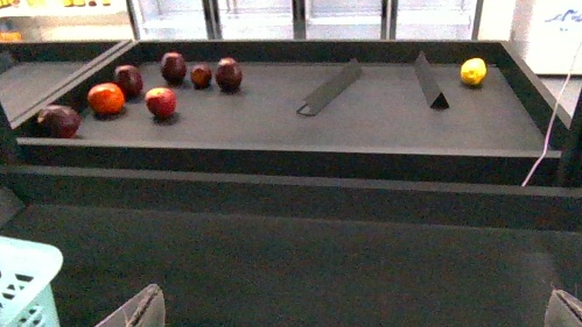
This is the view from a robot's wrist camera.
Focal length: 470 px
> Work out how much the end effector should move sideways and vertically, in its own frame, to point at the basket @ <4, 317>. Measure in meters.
To line the gripper up with the basket @ <4, 317> in its own frame, it should move 0.280 meters left and 0.218 meters down.
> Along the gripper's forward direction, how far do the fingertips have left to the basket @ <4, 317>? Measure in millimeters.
Measured along the approach axis, the fingertips are short of the basket @ <4, 317> by 219 millimeters.
